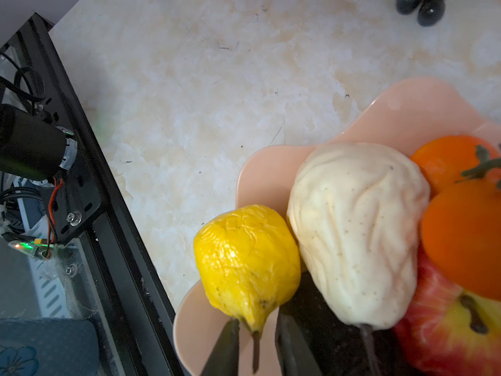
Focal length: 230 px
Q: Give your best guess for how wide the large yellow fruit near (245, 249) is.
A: 5.0 cm.
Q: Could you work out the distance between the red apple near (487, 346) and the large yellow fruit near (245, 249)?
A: 9.9 cm.
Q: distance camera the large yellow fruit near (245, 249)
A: 9.9 cm.
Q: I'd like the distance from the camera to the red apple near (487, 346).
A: 9.0 cm.
